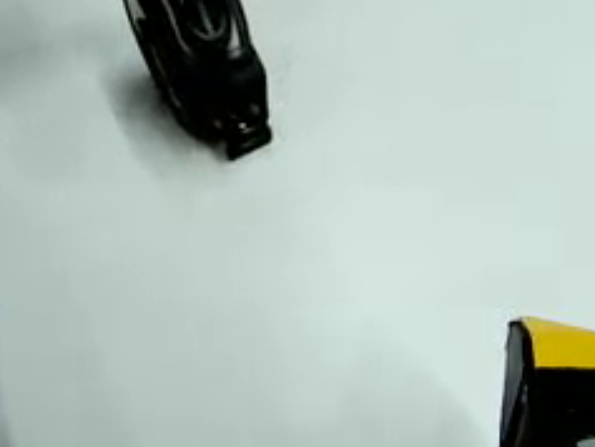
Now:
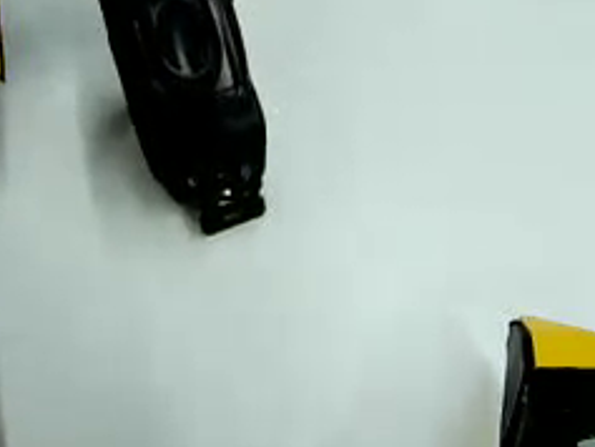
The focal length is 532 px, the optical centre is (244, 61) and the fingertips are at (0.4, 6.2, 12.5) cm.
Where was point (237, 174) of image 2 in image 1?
[247, 112]
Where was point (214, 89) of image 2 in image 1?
[227, 48]
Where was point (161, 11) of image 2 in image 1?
out of view
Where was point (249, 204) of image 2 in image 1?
[260, 134]
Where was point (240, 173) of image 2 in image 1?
[250, 110]
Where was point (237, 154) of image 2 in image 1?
[245, 98]
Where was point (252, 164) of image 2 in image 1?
[258, 103]
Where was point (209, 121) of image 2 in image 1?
[222, 75]
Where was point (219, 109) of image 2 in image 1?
[229, 64]
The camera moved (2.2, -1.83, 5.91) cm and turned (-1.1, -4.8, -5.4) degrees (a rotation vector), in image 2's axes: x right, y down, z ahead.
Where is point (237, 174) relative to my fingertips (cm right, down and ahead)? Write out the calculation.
Same point in image 1: (247, 112)
Lens distortion: small
Without the rotation = (247, 112) rotated by (1.1, 4.8, 5.4) degrees = (287, 104)
Shift in y = 104 - 174 = -70 px
Pixels from centre = 104 - 61 = 43 px
Depth = (focal length · move down - pixels from centre · move ahead) / shift = (532 · (-1.83) - 43 · 5.91) / (-70) = (-973.56 - 254.13) / (-70) = -1227.69 / (-70) = 17.5 cm
Right of the camera = (x - centre x) · depth / focal length = (237 - 244) · 17.5 / 532 = -0.2 cm
Down from the camera = (y - centre y) · depth / focal length = (174 - 61) · 17.5 / 532 = 3.7 cm
From the fingertips = (right, down, depth) - fingertips = (-0.2, 3.7, 17.5) - (0.4, 6.2, 12.5) = (-0.6, -2.5, 5.0) cm
Between the fingers? no
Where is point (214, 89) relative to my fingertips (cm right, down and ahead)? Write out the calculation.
Same point in image 1: (227, 48)
Lens distortion: small
Without the rotation = (227, 48) rotated by (1.1, 4.8, 5.4) degrees = (273, 38)
Shift in x = 273 - 214 = 59 px
Pixels from centre = 273 - 244 = 29 px
Depth = (focal length · move right - pixels from centre · move ahead) / shift = (532 · 2.2 - 29 · 5.91) / 59 = (1170.4 - 171.39) / 59 = 999.01 / 59 = 16.9 cm
Right of the camera = (x - centre x) · depth / focal length = (214 - 244) · 16.9 / 532 = -1.0 cm
Down from the camera = (y - centre y) · depth / focal length = (89 - 61) · 16.9 / 532 = 0.9 cm
From the fingertips = (right, down, depth) - fingertips = (-1.0, 0.9, 16.9) - (0.4, 6.2, 12.5) = (-1.4, -5.3, 4.4) cm
Between the fingers? no
